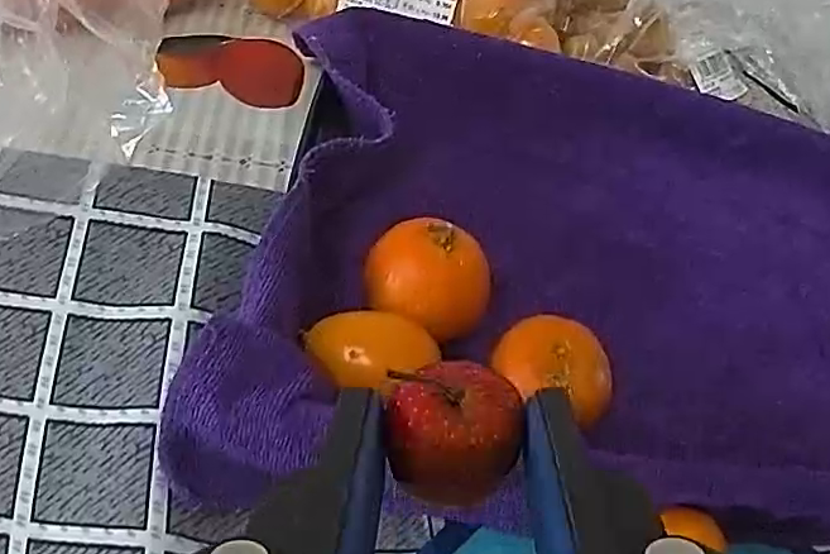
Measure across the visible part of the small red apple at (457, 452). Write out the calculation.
Physical size ≈ 2.3 cm
Opposite edges: (449, 360), (463, 509)
Size in the image = √((463 - 449)² + (509 - 360)²) = 150 px
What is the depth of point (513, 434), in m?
0.111
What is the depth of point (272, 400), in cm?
19.5
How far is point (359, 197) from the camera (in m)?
0.300
